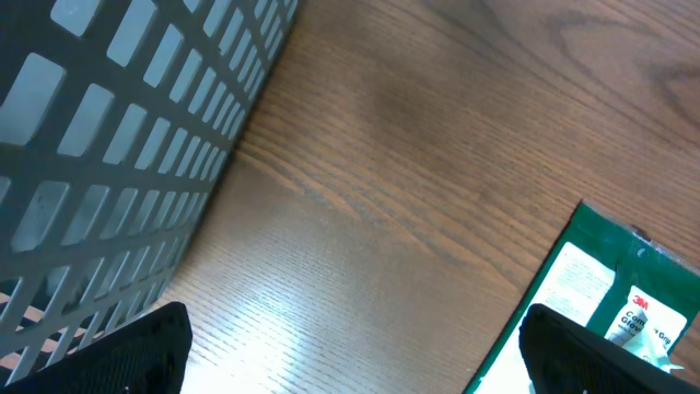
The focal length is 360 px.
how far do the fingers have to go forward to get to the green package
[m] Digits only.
0.186
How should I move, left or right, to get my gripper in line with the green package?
right
